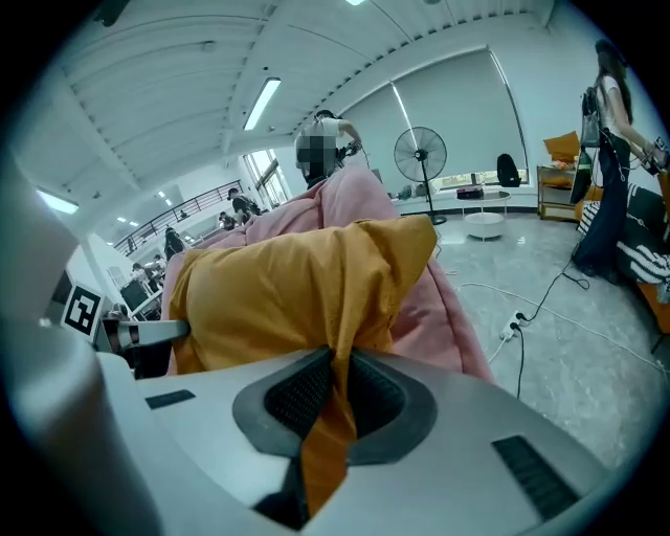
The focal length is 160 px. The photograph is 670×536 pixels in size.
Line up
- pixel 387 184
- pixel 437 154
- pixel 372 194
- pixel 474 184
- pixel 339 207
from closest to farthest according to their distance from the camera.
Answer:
pixel 372 194 < pixel 339 207 < pixel 437 154 < pixel 474 184 < pixel 387 184

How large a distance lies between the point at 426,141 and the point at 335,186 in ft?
8.046

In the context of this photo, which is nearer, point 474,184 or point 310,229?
point 310,229

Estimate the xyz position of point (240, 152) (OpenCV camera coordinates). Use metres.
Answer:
(-2.220, -2.660, 2.764)

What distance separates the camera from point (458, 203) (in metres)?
2.160

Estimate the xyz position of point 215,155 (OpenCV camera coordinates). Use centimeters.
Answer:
(-261.5, -242.6, 241.8)

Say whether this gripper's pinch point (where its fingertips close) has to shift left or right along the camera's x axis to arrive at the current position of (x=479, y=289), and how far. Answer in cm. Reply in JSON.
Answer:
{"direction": "right", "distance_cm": 101.2}

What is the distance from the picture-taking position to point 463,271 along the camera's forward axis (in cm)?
111.2

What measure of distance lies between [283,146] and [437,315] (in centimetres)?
493.8

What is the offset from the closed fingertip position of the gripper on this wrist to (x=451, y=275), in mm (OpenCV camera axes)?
(938, 0, 1027)

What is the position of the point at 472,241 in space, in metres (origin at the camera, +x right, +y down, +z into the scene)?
(1.475, -0.308, 1.413)

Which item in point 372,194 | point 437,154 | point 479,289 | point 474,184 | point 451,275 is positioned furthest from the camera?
point 474,184

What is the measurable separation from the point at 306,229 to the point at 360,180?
0.489ft

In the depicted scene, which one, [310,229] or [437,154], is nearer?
[310,229]

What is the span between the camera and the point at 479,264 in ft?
3.578

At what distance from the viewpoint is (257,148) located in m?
2.994

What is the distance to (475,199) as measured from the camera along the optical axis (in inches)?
46.54

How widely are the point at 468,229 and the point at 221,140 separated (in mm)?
4485

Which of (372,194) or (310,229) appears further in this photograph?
(310,229)

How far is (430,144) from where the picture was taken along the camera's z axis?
1666 mm

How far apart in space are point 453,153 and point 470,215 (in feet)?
4.501

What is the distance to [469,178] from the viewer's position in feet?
6.494

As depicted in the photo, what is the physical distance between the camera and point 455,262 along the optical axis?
1.256 metres

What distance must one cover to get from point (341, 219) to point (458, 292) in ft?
3.702

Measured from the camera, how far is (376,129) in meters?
2.456

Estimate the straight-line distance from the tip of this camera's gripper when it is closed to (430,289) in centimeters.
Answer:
13.2
